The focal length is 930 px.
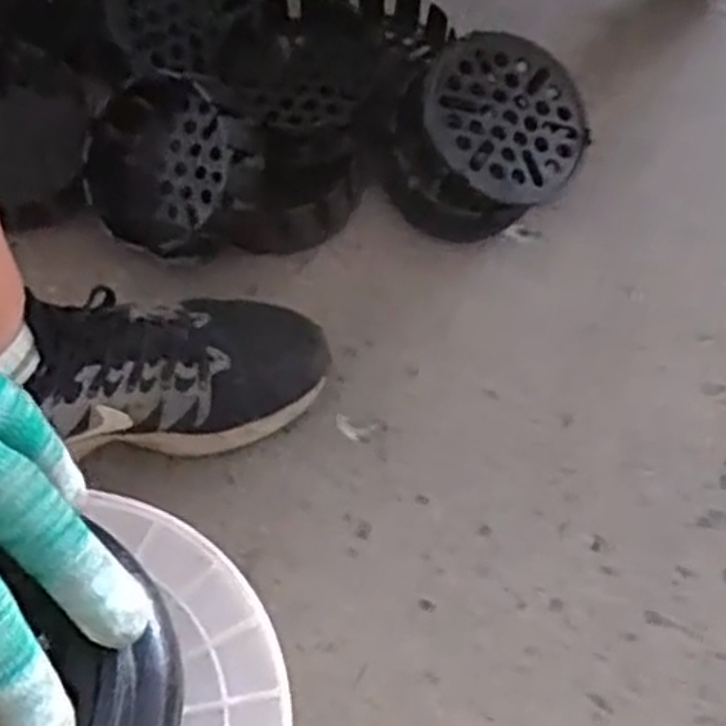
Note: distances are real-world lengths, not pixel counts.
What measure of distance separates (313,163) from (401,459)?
234mm

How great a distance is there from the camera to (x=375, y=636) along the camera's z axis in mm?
573

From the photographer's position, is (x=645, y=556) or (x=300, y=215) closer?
(x=645, y=556)

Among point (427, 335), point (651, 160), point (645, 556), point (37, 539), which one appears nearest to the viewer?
point (37, 539)

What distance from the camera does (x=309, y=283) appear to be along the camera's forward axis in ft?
2.283

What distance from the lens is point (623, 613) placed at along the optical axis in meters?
0.587

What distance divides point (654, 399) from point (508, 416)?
0.102 meters

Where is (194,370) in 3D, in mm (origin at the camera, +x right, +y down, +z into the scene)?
(-104, 5, 575)

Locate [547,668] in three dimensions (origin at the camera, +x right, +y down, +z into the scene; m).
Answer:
(0.114, 0.189, 0.570)

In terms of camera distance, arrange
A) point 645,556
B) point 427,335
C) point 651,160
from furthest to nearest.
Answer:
point 651,160, point 427,335, point 645,556

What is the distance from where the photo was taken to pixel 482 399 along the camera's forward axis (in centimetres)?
65.6

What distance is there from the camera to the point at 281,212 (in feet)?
2.267

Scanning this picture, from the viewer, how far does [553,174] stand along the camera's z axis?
2.256 ft

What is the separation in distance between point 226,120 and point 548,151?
0.769 ft

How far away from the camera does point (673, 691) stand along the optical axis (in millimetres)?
562

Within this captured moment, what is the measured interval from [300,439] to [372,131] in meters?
0.233

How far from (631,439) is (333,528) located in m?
0.213

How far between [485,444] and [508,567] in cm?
8.6

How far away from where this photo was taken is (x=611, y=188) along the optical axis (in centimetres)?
72.9

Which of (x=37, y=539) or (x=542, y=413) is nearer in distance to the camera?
(x=37, y=539)

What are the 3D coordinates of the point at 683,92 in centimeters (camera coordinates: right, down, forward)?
(27.3, -22.9, 79.7)

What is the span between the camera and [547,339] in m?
0.670

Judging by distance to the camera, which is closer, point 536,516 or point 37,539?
point 37,539
